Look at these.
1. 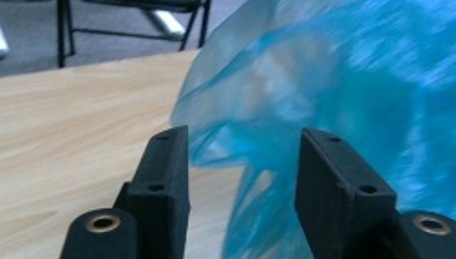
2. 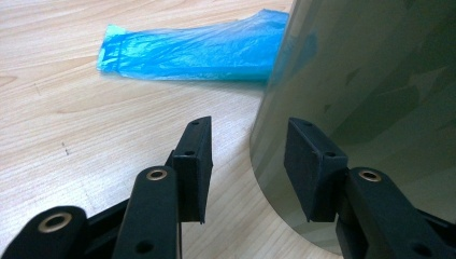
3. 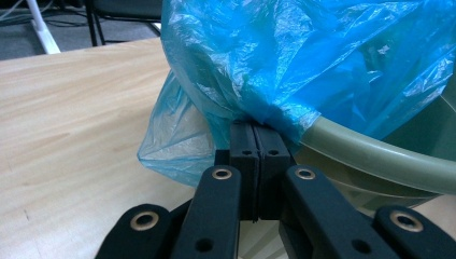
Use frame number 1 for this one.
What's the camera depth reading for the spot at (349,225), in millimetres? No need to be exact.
~75 millimeters
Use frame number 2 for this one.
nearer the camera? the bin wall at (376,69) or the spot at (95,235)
the spot at (95,235)
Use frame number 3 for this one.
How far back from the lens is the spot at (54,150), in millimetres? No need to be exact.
~272 millimeters
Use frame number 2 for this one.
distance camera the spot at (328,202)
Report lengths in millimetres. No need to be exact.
~78 millimeters
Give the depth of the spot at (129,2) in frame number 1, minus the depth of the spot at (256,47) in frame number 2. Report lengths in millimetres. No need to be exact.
812 millimeters
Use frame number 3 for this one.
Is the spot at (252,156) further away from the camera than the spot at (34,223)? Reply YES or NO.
NO
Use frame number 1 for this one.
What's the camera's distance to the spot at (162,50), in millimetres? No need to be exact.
~1706 millimeters
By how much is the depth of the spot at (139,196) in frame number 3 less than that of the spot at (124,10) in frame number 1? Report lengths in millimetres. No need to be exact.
1621 millimeters
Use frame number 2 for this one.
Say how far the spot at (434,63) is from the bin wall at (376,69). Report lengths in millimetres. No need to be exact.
~16 millimeters
